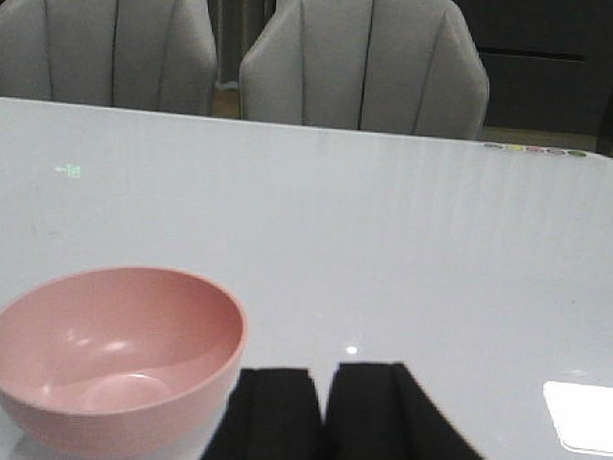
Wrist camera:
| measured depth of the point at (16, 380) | 0.344 m |
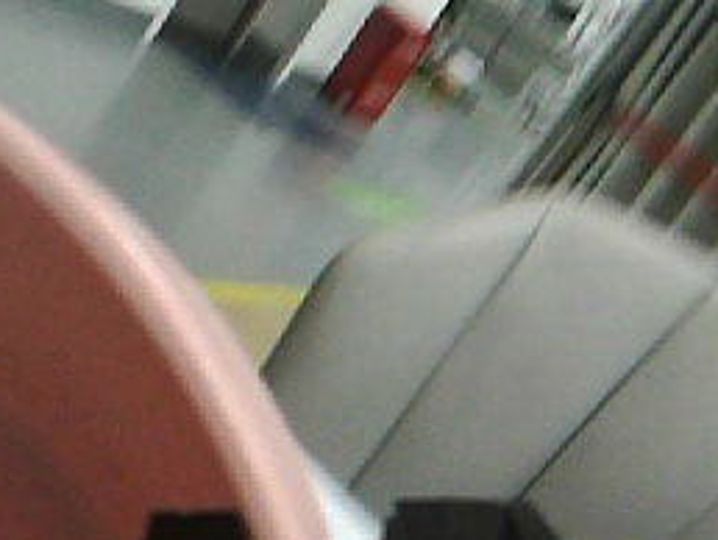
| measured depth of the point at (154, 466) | 0.139 m |
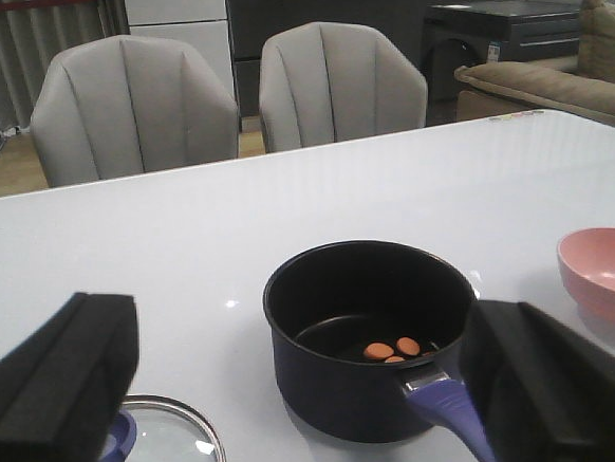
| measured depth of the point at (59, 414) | 0.073 m |
